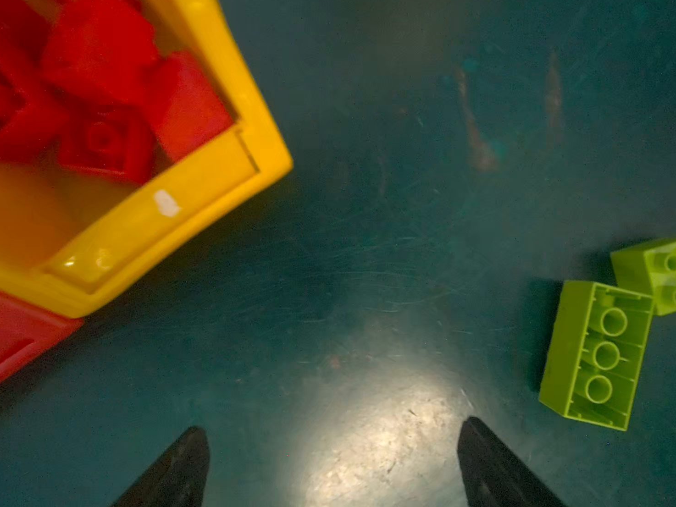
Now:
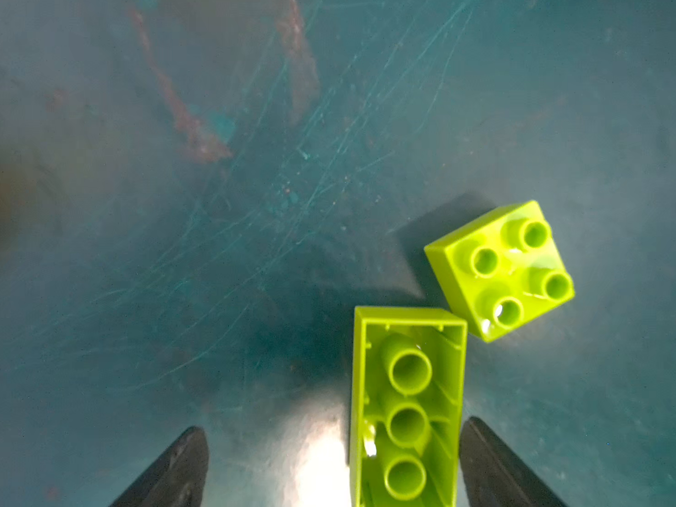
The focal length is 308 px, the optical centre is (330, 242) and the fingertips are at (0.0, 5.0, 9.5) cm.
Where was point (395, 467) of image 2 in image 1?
[593, 382]
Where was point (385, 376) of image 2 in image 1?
[597, 322]
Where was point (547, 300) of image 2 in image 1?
out of view
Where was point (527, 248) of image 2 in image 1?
out of view
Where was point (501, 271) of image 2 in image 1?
out of view
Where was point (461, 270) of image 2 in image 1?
[654, 266]
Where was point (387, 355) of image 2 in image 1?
[598, 310]
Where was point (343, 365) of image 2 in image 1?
[544, 319]
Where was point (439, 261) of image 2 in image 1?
[629, 260]
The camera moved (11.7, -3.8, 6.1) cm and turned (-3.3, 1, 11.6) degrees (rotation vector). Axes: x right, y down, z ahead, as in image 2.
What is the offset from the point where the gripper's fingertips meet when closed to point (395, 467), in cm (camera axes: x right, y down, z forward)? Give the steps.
Match in image 1: (593, 382)
Lens distortion: small
With the camera's turn undone = (593, 382) rotated by (3.3, -1, -11.6) degrees = (599, 307)
Disparity in x = 599 - 395 = 204 px
Pixels from centre = 599 - 330 = 269 px
Depth = (focal length * move right - pixels from centre * move ahead) / disparity = (308 * 11.7 - 269 * 6.1) / 204 = (3603.6 - 1640.9) / 204 = 1962.7 / 204 = 9.6 cm
Right of the camera ≈ 2.0 cm
Down from the camera ≈ 6.6 cm
From the fingertips = (right, down, depth) - fingertips = (2.0, 6.6, 9.6) - (0.0, 5.0, 9.5) = (2.0, 1.6, 0.1) cm
If I closed now, would that point be between the fingertips? maybe
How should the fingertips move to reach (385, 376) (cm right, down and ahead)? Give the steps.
Match in image 1: (597, 322)
Lens distortion: small
With the camera's turn undone = (597, 322) rotated by (3.3, -1, -11.6) degrees = (594, 249)
Disparity in x = 594 - 385 = 209 px
Pixels from centre = 594 - 330 = 264 px
Depth = (focal length * move right - pixels from centre * move ahead) / disparity = (308 * 11.7 - 264 * 6.1) / 209 = (3603.6 - 1610.4) / 209 = 1993.2 / 209 = 9.5 cm
Right of the camera ≈ 1.7 cm
Down from the camera ≈ 3.9 cm
From the fingertips = (right, down, depth) - fingertips = (1.7, 3.9, 9.5) - (0.0, 5.0, 9.5) = (1.7, -1.1, 0.0) cm
If I closed now, would that point be between the fingertips? maybe
